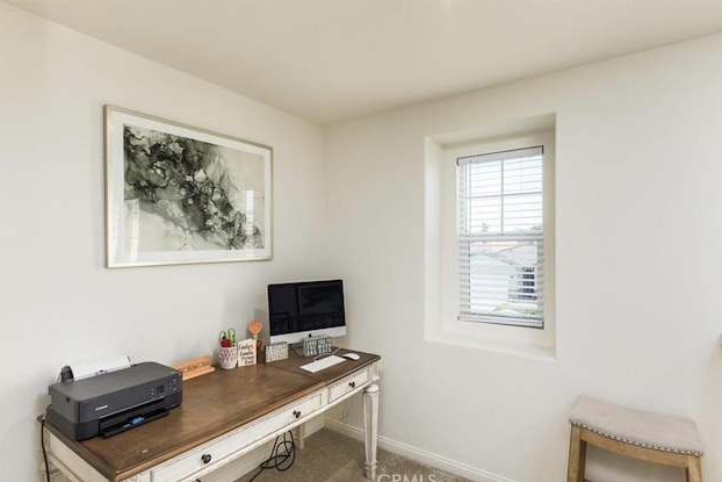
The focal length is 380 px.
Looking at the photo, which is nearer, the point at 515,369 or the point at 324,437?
the point at 515,369

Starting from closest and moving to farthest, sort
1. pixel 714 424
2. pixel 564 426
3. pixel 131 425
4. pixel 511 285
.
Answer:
pixel 131 425
pixel 714 424
pixel 564 426
pixel 511 285

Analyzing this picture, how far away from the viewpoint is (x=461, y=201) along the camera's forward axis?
2.65 meters

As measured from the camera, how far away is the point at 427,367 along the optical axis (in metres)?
2.49

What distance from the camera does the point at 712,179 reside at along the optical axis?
5.65 feet

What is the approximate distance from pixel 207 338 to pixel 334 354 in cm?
78

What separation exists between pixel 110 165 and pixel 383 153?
1.65 m

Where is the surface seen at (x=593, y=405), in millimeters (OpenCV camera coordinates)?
(1117, 791, 1832)

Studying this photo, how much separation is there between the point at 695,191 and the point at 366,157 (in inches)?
73.2

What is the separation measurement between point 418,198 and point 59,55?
6.50 ft

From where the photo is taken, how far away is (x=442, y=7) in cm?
152

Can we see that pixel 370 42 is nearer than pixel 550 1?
No

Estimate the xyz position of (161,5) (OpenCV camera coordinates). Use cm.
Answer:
(-79, -93, 150)

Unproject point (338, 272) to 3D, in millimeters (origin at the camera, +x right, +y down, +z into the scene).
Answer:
(-176, 243, 2938)

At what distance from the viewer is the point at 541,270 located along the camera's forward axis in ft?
7.68

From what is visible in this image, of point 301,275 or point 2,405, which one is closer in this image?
point 2,405

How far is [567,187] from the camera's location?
2.05m

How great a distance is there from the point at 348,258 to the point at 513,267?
45.5 inches

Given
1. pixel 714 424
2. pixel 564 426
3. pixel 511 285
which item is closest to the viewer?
pixel 714 424

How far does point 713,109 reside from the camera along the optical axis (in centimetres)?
173

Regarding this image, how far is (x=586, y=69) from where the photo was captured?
2.00m

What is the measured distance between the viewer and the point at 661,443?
1.52m

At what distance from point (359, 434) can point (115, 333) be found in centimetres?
181
